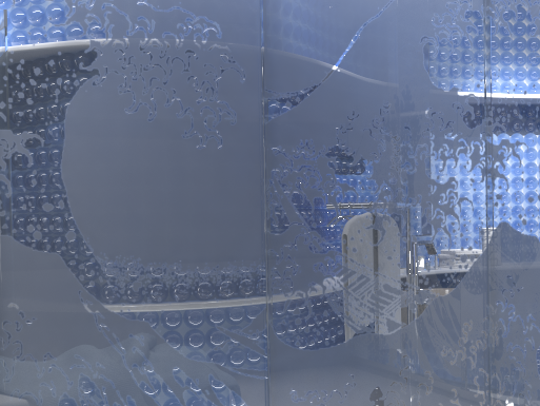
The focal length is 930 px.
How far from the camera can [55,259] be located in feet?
11.3

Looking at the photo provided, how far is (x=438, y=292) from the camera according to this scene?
4017mm

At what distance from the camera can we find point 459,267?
406cm

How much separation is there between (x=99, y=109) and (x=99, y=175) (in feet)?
0.80

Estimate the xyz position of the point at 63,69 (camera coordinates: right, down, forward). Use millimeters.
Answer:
(-741, -481, 3461)

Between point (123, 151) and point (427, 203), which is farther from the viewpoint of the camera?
point (427, 203)

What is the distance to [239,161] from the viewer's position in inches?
146

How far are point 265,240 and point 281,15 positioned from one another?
2.96 ft

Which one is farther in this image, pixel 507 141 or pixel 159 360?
pixel 507 141

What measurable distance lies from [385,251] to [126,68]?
4.25ft

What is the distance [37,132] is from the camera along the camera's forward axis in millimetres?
3422

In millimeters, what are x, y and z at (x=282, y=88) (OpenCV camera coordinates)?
(52, -458, 3757)

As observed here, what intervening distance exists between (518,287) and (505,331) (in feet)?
0.69

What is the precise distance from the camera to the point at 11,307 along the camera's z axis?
3.38 m

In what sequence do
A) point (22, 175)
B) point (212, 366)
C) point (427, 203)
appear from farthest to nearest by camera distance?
point (427, 203) > point (212, 366) > point (22, 175)

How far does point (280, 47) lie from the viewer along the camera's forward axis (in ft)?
12.3

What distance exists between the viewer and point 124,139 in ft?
11.6

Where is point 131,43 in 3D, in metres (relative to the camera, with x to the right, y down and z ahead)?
(-0.51, -0.59, 3.56)

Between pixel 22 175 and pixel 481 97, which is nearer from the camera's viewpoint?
pixel 22 175

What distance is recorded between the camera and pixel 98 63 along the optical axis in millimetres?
3508

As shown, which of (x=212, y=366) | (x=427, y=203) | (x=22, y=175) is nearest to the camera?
(x=22, y=175)

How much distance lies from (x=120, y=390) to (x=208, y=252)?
616 mm

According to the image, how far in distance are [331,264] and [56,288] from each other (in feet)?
3.59
